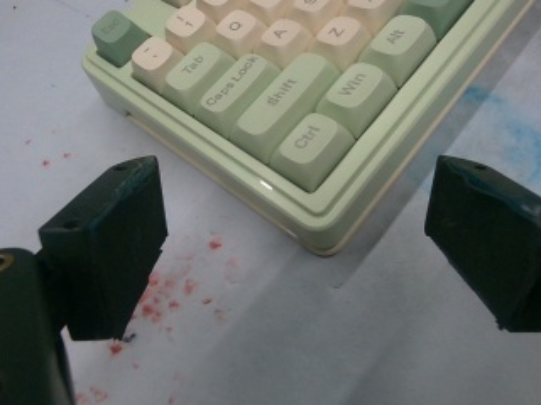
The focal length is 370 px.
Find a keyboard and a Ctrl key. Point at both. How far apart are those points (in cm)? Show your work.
Keyboard: at (296, 91), depth ≈ 12.0 cm
Ctrl key: at (318, 142), depth ≈ 11.0 cm
Difference across the image ≈ 1.9 cm
Depth difference = 12.0 - 11.0 = 1.0 cm
Distance = sqrt(difference across the image^2 + depth difference^2) = sqrt(1.9^2 + 1.0^2) = 2.1 cm
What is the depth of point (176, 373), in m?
0.121
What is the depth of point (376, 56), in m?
0.119
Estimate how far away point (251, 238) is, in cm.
13.5
